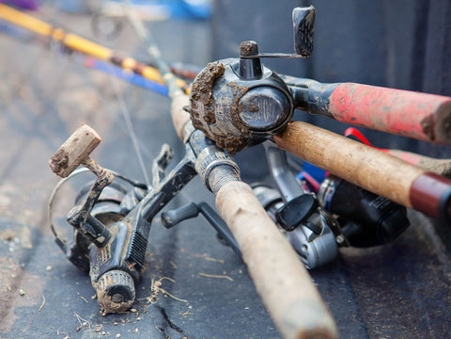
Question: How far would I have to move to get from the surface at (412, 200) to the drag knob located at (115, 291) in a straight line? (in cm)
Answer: 21.1

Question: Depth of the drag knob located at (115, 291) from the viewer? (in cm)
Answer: 49.4

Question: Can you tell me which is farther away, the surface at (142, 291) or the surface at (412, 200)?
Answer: surface at (142, 291)

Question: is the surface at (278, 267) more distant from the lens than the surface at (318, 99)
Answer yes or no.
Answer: no

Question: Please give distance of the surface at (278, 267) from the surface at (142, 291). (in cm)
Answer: 18.7

